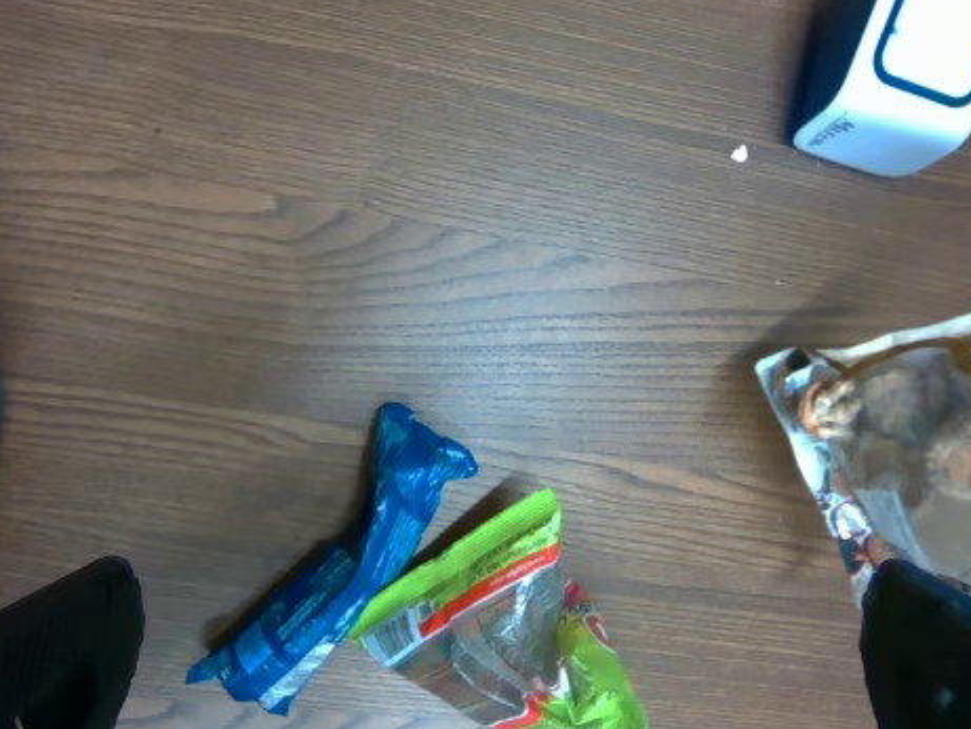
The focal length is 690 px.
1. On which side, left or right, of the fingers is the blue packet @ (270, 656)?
left
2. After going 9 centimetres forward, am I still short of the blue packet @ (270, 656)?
yes
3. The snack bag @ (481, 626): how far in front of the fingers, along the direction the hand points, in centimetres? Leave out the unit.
17.9
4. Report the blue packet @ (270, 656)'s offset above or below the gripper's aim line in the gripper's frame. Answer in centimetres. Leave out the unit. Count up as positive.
-21.3
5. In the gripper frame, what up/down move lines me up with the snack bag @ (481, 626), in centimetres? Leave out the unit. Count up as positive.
-20.2
